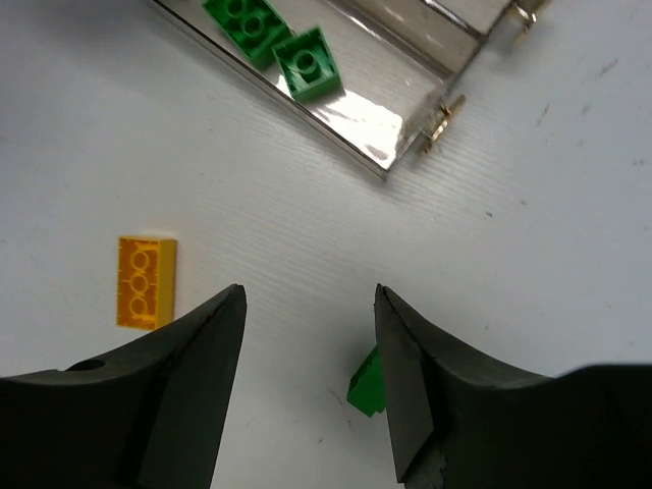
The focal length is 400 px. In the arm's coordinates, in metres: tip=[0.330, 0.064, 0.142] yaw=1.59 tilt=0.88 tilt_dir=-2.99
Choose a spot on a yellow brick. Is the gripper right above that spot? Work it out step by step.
Yellow brick: at (146, 259)
Spot straight below the gripper: (344, 271)
Error right in the picture ≈ -0.137 m
Error up in the picture ≈ 0.006 m
Picture right, in the arm's axes = (cos(yaw), sin(yaw)) = (cos(1.59), sin(1.59)) = (-0.019, 1.000)
Picture up, in the arm's axes = (-sin(yaw), cos(yaw)) = (-1.000, -0.019)
Move = error right * picture right + error up * picture up = -0.137 * (-0.019, 1.000) + 0.006 * (-1.000, -0.019) = (-0.003, -0.137) m
Target = tip + move = (0.330, 0.064) + (-0.003, -0.137) = (0.327, -0.073) m
Distance to move = sqrt((-0.003)^2 + (-0.137)^2) = 0.137 m
Lined up (within 0.02 m)? 0.137 >= 0.02, so no
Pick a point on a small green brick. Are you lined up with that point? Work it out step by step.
Small green brick: at (304, 58)
Spot straight below the gripper: (344, 271)
Error right in the picture ≈ -0.023 m
Error up in the picture ≈ 0.131 m
Picture right, in the arm's axes = (cos(yaw), sin(yaw)) = (cos(1.59), sin(1.59)) = (-0.019, 1.000)
Picture up, in the arm's axes = (-sin(yaw), cos(yaw)) = (-1.000, -0.019)
Move = error right * picture right + error up * picture up = -0.023 * (-0.019, 1.000) + 0.131 * (-1.000, -0.019) = (-0.131, -0.025) m
Target = tip + move = (0.330, 0.064) + (-0.131, -0.025) = (0.199, 0.039) m
Distance to move = sqrt((-0.131)^2 + (-0.025)^2) = 0.133 m
Lined up (within 0.02 m)? 0.133 >= 0.02, so no
